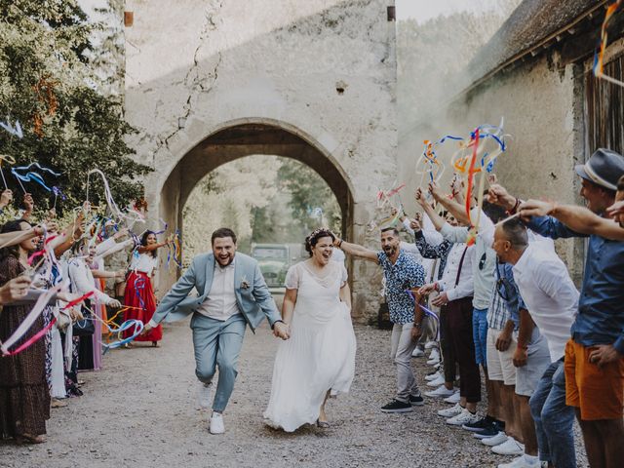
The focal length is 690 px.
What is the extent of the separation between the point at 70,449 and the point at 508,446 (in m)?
3.52

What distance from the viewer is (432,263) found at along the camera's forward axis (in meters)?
9.25

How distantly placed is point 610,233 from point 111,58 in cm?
1268

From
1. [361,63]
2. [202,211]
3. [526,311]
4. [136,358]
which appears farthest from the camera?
[202,211]

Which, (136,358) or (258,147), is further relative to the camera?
(258,147)

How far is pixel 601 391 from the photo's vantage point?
3.54 m

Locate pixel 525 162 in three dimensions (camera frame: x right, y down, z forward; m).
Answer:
(4.33, -1.46, 14.08)

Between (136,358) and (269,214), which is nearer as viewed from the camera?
(136,358)

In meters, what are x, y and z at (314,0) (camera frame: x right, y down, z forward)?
(0.05, -4.90, 14.53)

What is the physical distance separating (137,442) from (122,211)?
288 inches

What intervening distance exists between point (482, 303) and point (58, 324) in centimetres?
423

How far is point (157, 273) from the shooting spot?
14.3m

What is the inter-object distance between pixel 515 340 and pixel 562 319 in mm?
1150

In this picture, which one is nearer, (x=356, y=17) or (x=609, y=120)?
(x=609, y=120)

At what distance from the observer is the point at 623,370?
354 centimetres

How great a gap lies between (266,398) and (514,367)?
3207 mm

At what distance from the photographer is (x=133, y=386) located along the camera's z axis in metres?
8.35

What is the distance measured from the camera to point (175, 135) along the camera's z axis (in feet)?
47.2

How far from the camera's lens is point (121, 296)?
12.5 m

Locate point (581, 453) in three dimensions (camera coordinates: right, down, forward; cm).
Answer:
(210, 171, 539)

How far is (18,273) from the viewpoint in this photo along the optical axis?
19.0 ft

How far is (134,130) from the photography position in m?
11.4

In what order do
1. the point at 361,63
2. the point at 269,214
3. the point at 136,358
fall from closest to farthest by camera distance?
the point at 136,358, the point at 361,63, the point at 269,214
